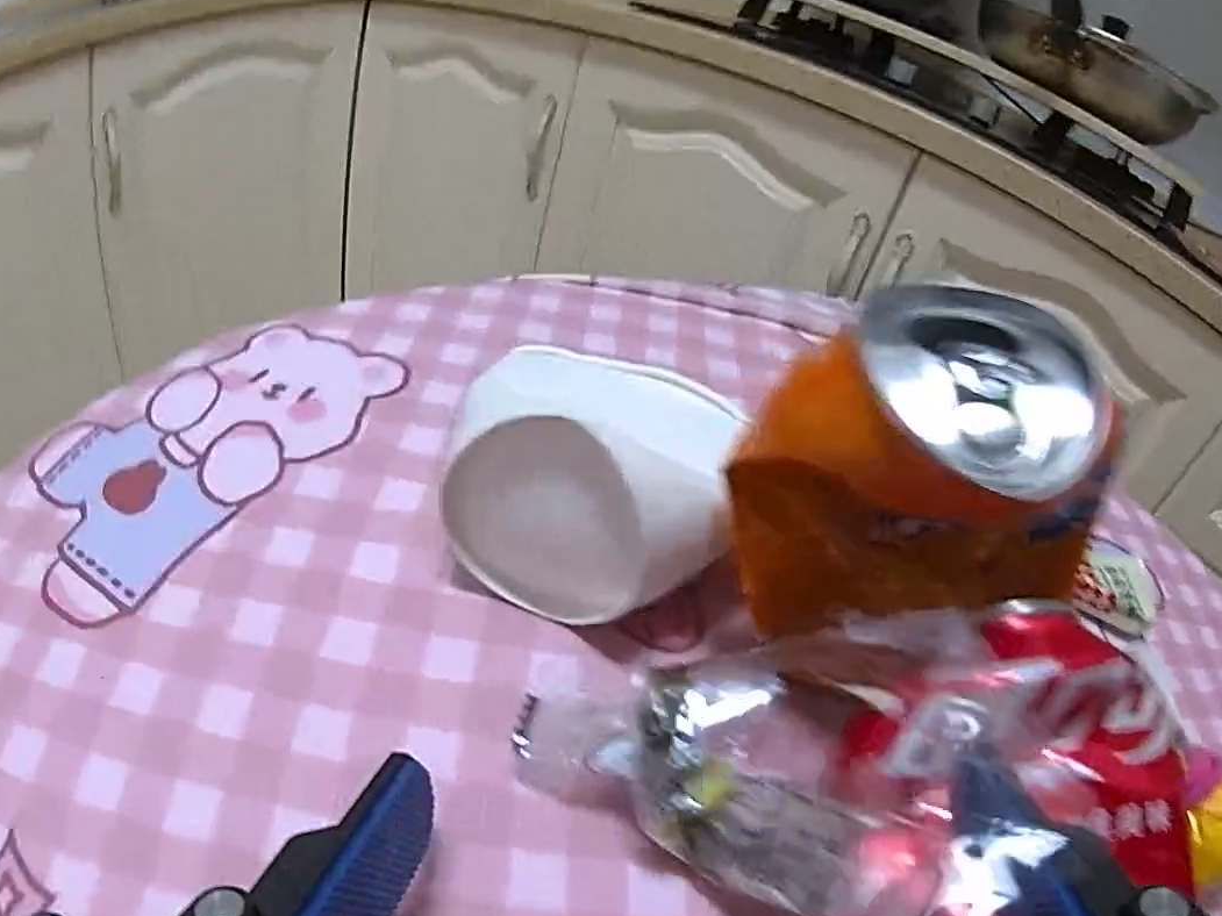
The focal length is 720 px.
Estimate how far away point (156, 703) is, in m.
0.123
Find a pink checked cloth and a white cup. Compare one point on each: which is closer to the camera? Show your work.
Pink checked cloth: pixel (102, 742), depth ≈ 11.2 cm
White cup: pixel (567, 498), depth ≈ 14.6 cm
Compare the depths: 11.2 < 14.6
Closer to the camera: pink checked cloth
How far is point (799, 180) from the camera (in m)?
0.661
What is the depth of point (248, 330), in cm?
21.4
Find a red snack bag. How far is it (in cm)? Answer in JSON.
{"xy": [1067, 753], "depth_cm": 12.9}
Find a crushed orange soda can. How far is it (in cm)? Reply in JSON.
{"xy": [928, 463], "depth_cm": 11.8}
